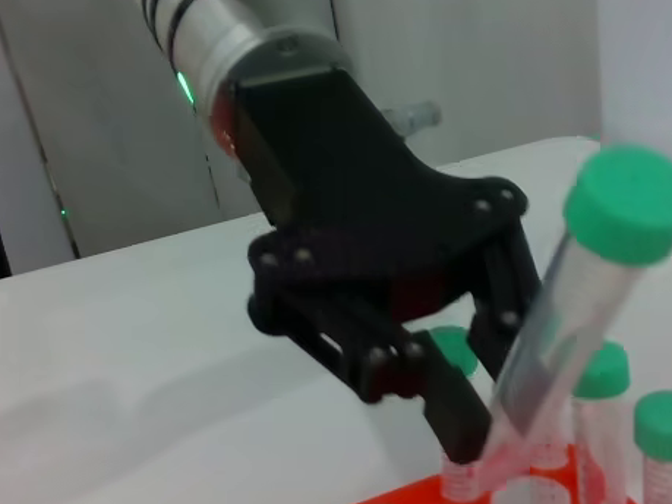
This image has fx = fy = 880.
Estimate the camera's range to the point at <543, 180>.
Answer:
79.7 centimetres or so.
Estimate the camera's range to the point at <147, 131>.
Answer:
219.2 centimetres or so.
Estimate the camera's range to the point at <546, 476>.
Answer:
34.9 centimetres or so.
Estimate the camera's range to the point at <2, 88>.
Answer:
210.5 centimetres or so.
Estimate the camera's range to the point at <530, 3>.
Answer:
107.8 centimetres or so.
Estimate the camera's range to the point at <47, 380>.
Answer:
59.8 centimetres or so.
